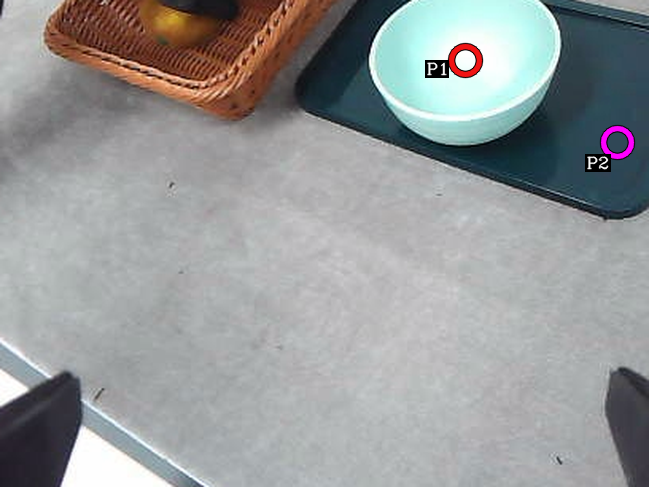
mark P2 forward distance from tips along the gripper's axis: 34 centimetres
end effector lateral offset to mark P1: right 9 centimetres
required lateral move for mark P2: right
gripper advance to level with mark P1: 41 centimetres
